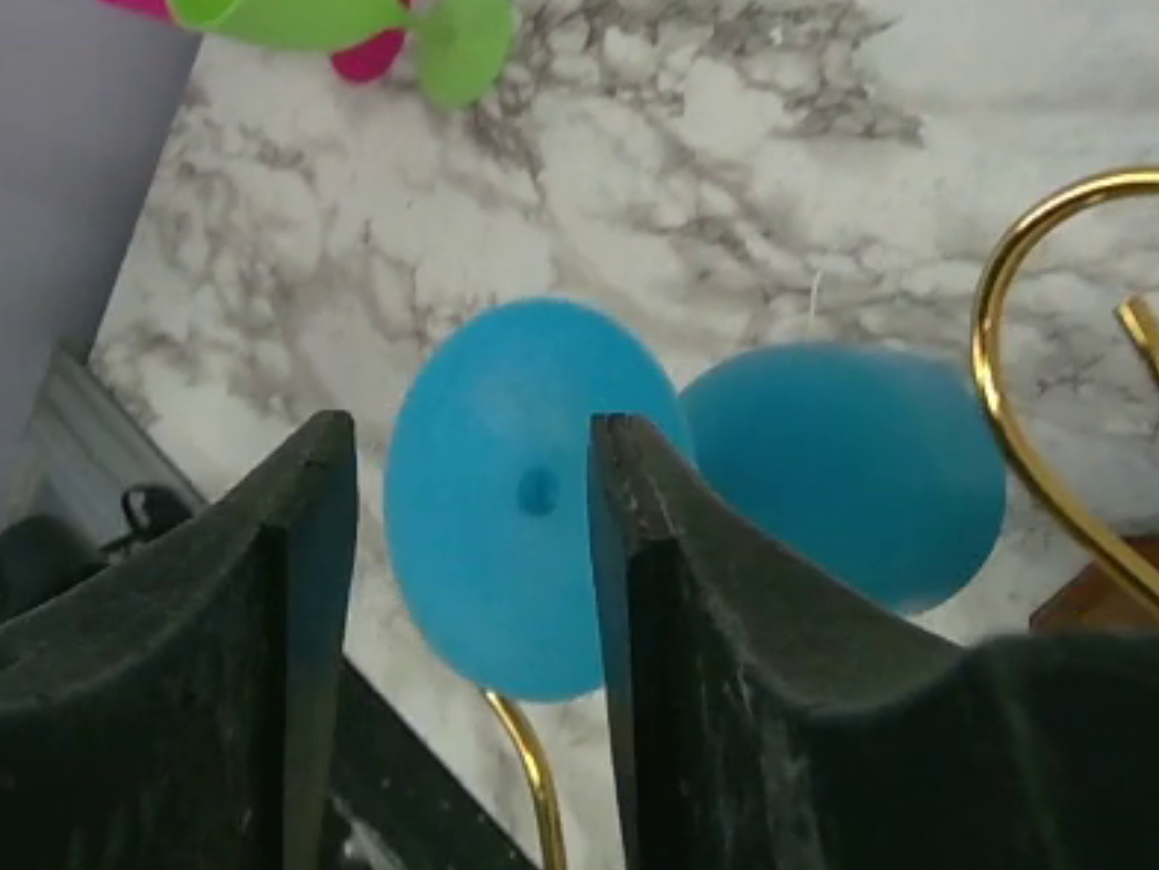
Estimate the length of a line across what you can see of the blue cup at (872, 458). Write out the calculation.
True size ≈ 8.6 cm
Edges: (726, 361), (996, 541)
Apparent size = sqrt((996 - 726)^2 + (541 - 361)^2) = 324 px
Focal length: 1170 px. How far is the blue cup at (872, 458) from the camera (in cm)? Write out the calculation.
Distance = focal length * true size / apparent size = 1170 * 8.6 / 324 = 31.1 cm
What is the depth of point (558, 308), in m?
0.219
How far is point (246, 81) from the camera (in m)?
0.797
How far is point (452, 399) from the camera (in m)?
0.231
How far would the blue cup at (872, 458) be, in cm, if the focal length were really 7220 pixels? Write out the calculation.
Distance = focal length * true size / apparent size = 7220 * 8.6 / 324 = 191.6 cm
